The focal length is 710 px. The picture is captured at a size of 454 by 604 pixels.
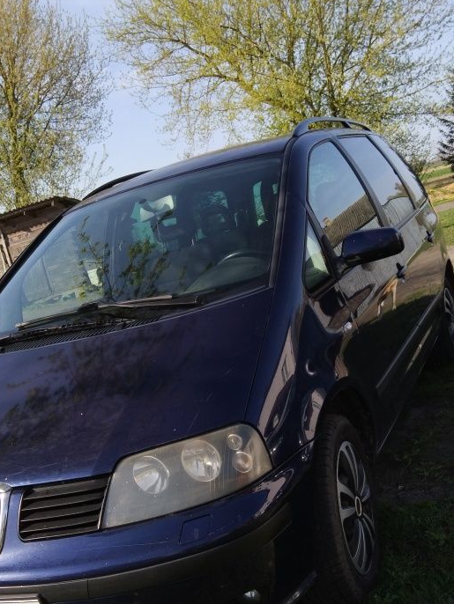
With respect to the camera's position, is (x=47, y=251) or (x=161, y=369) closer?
(x=161, y=369)

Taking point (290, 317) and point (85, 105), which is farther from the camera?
point (85, 105)

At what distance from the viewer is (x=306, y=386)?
2327 millimetres

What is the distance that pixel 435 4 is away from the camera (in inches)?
859

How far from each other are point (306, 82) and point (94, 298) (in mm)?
20511

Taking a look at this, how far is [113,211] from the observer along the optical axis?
11.6 feet

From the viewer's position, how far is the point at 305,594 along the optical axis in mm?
2226

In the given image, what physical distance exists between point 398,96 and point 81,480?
2223 centimetres

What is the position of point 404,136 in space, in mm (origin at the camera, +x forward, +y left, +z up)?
(23511, -5684, 5301)

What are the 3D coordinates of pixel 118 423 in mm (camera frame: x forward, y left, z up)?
(2131, 331, -370)

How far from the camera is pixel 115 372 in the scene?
7.74 ft

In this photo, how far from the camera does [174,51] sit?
928 inches

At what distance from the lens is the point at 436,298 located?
4.65 metres

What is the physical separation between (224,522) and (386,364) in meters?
1.54

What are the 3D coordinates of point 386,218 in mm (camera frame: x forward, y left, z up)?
(3911, -861, 445)

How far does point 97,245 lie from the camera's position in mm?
3354

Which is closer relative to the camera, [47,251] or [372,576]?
[372,576]

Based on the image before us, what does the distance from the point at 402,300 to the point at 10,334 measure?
1.98 m

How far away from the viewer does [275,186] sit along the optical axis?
3.06 meters

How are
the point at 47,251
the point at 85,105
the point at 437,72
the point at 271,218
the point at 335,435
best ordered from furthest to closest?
the point at 85,105 > the point at 437,72 > the point at 47,251 > the point at 271,218 > the point at 335,435

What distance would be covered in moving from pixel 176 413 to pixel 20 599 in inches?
27.4

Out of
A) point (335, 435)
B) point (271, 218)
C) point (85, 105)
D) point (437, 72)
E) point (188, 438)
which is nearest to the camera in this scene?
point (188, 438)

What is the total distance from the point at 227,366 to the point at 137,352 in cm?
37
